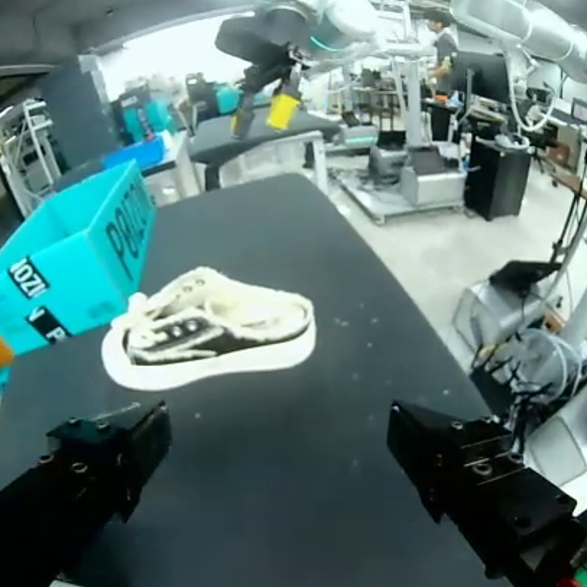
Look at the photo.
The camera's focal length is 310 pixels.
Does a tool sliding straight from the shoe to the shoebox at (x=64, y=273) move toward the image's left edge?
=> yes
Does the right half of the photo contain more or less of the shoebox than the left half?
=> less
